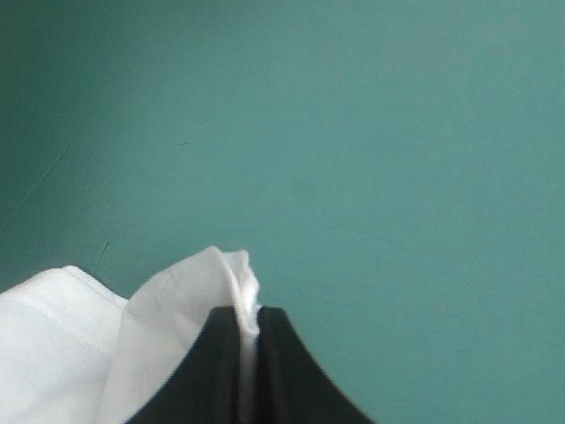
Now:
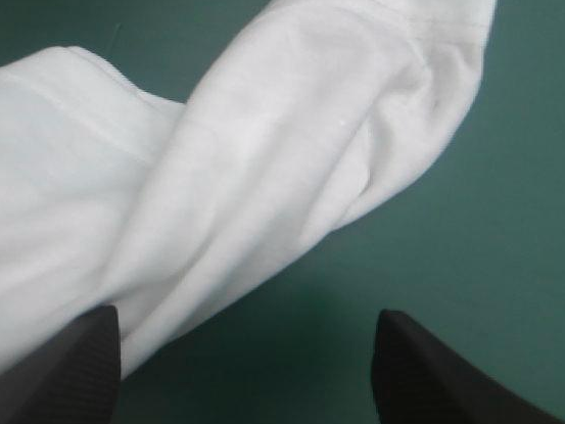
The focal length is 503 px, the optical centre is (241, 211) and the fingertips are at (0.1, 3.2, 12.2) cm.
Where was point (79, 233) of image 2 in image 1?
out of view
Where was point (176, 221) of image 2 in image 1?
[127, 403]
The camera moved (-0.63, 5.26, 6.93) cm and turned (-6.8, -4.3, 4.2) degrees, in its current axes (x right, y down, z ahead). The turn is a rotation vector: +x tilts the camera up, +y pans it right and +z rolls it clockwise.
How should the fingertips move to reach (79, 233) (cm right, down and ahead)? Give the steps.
In image 1: out of view, so can't triangulate
Depth by eye ≈ 13.6 cm
Right of the camera = (x - centre x) * depth / focal length = (79 - 241) * 13.6 / 503 = -4.4 cm
Down from the camera = (y - centre y) * depth / focal length = (233 - 211) * 13.6 / 503 = 0.6 cm
From the fingertips = (right, down, depth) - fingertips = (-4.4, 0.6, 13.6) - (0.1, 3.2, 12.2) = (-4.5, -2.6, 1.4) cm
Would closing now pinch that exact spot? no
